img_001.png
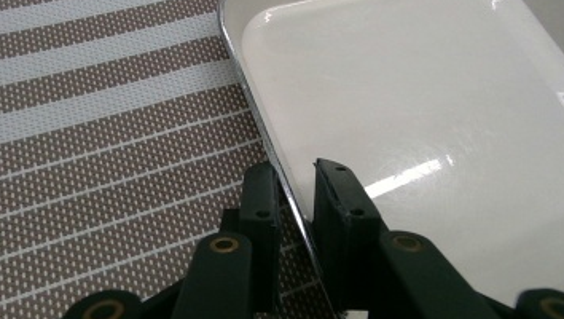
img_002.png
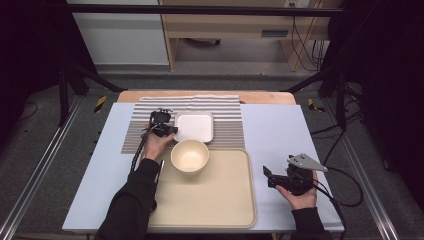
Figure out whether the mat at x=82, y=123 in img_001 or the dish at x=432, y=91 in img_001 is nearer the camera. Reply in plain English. The closer one is the mat.
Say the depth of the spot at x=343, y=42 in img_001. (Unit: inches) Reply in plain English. Estimated at 5.7 in.
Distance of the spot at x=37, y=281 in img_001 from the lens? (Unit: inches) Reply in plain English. Somewhere near 3.7 in.
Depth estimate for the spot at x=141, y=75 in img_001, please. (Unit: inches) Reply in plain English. Estimated at 4.9 in.
